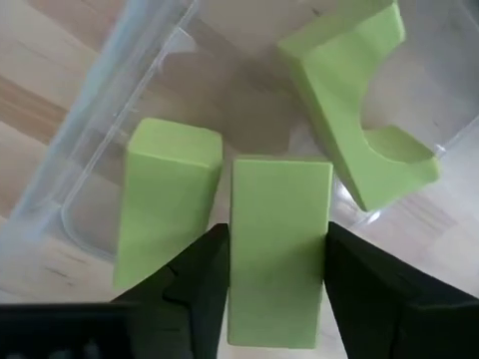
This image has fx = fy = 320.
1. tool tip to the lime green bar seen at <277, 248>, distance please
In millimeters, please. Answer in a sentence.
The lime green bar seen at <277, 248> sits 12 millimeters from the gripper's fingertips.
